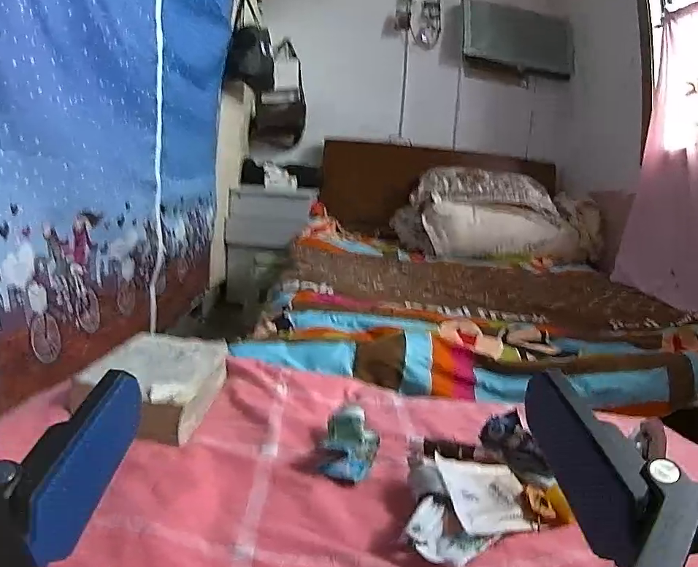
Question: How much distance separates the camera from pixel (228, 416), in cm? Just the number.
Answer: 32.0

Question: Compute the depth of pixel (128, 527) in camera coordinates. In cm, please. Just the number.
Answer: 18.4

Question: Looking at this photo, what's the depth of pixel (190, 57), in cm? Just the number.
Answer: 126.3

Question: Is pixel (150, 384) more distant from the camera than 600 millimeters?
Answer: No.

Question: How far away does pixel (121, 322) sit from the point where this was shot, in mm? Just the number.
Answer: 1009

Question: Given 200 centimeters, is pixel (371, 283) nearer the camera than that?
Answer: Yes.

